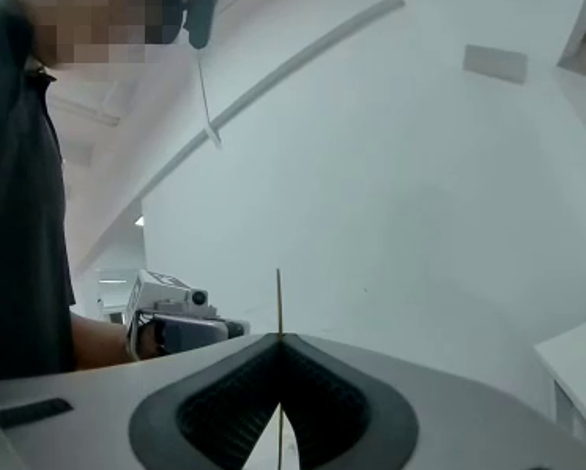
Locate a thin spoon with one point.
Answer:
(279, 300)

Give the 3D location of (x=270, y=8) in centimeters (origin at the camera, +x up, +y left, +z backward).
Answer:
(142.7, 14.0, -114.8)

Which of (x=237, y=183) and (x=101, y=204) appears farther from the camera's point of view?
(x=101, y=204)

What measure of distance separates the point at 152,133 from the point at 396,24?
192.6 cm

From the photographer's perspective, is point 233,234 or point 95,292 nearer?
point 233,234

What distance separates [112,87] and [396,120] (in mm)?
2902

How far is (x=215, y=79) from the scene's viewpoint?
135.1 cm

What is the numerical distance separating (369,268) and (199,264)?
100.9cm

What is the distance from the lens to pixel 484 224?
0.651m

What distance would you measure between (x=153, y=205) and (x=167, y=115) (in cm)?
73.0

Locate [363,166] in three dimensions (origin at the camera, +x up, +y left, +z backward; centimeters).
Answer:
(26.8, -27.6, -89.3)

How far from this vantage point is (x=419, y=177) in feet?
2.546

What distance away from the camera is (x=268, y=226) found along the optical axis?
3.690 feet

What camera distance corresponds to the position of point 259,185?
1165 mm

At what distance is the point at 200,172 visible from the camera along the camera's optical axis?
4.643ft

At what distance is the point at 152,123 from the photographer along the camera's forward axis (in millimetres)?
1770

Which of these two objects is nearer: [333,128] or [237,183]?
[333,128]

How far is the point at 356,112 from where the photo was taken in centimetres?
91.1
